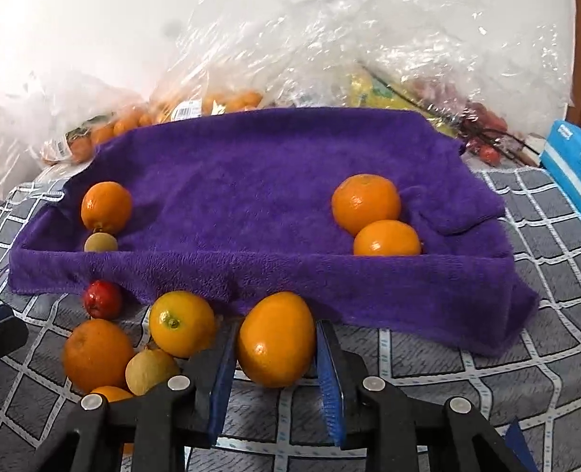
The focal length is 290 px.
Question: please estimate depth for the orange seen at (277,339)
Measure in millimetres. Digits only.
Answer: 105

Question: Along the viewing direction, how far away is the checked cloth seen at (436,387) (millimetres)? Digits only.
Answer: 103

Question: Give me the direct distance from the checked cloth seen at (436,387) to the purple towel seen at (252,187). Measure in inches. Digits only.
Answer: 7.5

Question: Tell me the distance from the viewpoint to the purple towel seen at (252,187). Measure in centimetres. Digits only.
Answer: 23.1

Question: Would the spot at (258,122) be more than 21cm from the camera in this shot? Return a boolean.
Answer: true

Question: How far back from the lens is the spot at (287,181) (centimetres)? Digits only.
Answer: 23.4

